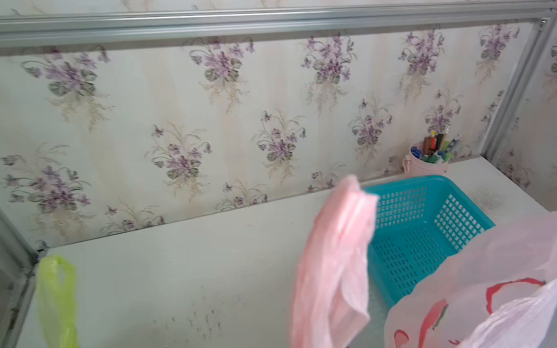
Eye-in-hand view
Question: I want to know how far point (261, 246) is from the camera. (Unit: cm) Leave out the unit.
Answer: 64.2

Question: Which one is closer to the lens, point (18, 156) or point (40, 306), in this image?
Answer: point (40, 306)

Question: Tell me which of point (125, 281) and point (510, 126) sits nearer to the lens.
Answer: point (125, 281)

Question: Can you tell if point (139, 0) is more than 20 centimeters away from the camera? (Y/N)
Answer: Y

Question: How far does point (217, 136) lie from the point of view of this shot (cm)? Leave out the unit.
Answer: 65.0

